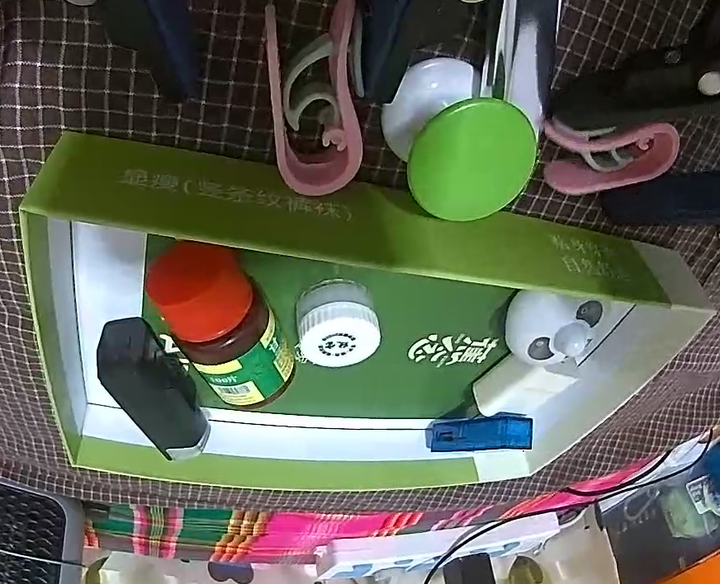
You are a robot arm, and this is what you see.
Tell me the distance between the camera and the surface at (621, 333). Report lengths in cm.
approximately 22.0 cm
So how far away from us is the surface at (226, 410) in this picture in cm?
approximately 22.1 cm
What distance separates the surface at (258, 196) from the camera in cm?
approximately 12.0 cm
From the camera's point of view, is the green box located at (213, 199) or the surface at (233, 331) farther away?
the surface at (233, 331)
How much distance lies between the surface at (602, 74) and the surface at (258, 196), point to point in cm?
approximately 10.2 cm
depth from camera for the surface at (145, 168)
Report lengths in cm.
approximately 11.4 cm
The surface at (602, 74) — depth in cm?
approximately 12.3 cm
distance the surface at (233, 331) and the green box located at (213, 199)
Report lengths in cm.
approximately 4.2 cm
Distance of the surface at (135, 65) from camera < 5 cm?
no
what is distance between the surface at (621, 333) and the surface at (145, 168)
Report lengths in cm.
approximately 21.4 cm
